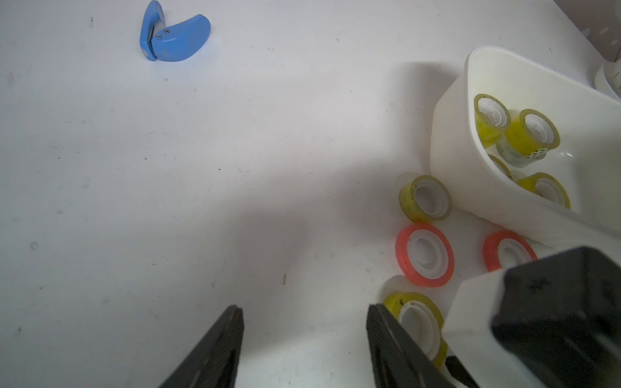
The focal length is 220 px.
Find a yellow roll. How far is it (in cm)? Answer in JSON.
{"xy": [425, 204], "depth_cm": 21.2}
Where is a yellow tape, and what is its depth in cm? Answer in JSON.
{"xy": [490, 131], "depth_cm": 22.5}
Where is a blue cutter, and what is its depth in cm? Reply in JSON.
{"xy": [171, 43], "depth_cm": 20.4}
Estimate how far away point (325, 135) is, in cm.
22.4
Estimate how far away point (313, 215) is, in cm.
19.1
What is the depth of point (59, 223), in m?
0.153
